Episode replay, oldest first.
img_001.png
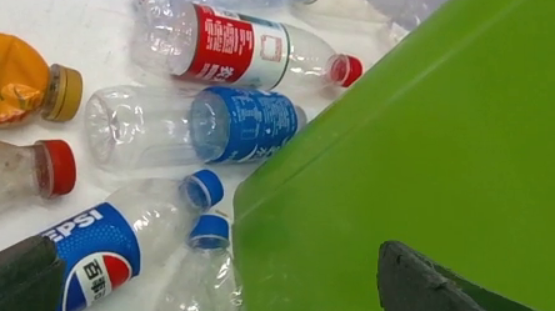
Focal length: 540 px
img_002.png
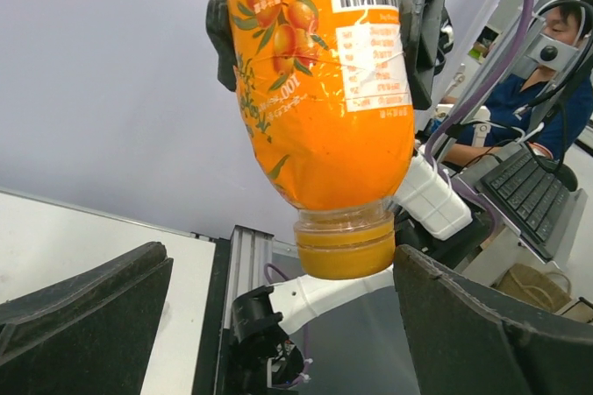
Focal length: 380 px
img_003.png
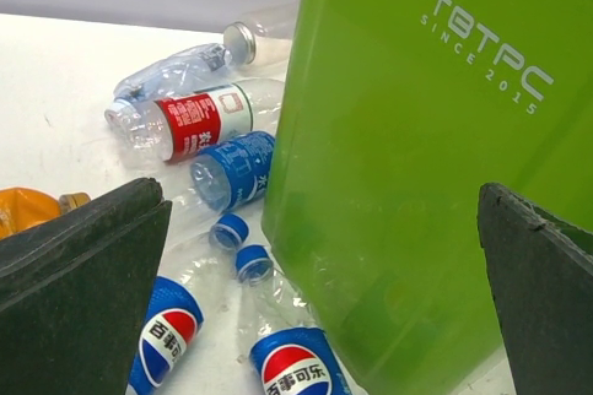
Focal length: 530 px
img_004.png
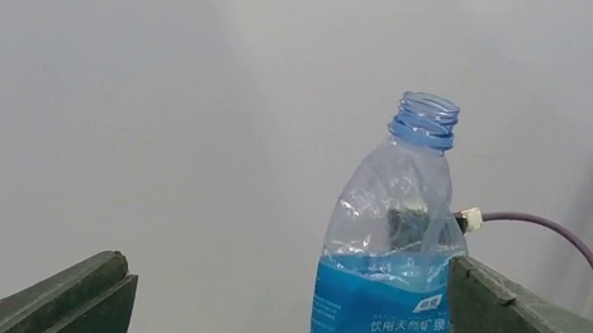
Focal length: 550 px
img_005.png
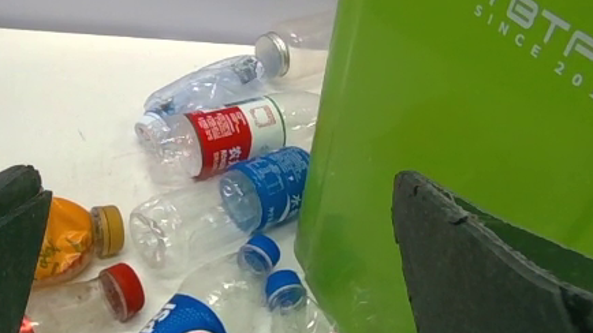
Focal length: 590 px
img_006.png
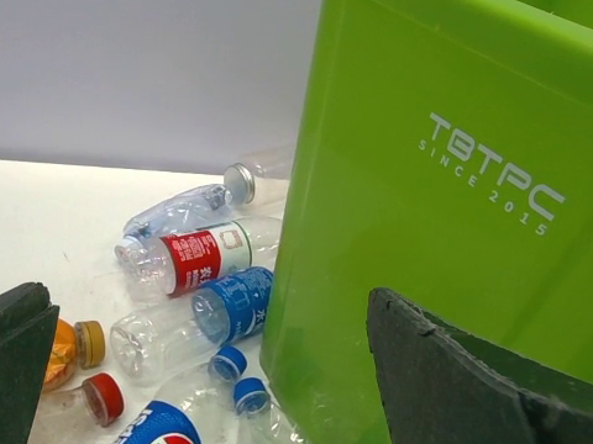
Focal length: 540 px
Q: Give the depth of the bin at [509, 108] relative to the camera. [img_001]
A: about 22.5 centimetres
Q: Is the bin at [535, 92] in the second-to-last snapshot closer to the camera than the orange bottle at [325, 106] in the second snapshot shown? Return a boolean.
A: false
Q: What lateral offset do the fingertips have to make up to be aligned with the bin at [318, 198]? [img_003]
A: 1.1 centimetres left
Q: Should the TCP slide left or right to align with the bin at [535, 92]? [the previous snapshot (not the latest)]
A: right
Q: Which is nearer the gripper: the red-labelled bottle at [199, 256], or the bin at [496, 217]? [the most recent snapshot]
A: the bin
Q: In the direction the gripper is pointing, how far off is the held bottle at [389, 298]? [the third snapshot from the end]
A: about 5.9 centimetres
